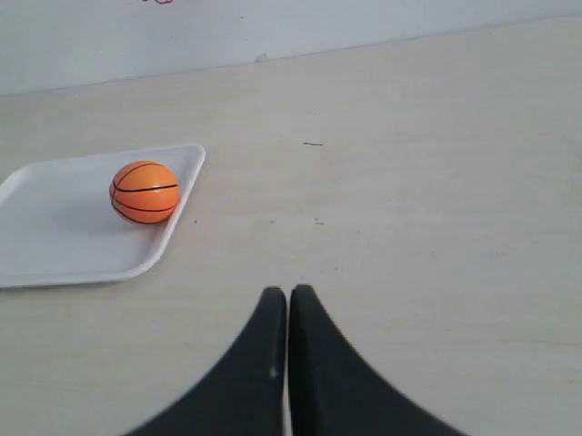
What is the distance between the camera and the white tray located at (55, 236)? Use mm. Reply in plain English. It's about 448 millimeters away.
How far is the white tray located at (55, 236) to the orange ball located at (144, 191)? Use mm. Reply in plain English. Roughly 119 millimeters in a straight line.
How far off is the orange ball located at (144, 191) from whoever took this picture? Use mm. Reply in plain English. Its depth is about 403 millimeters.
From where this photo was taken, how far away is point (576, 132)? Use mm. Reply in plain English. The depth is 381 millimeters.
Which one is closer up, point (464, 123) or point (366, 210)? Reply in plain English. I'd say point (366, 210).
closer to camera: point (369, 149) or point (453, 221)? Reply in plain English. That would be point (453, 221).
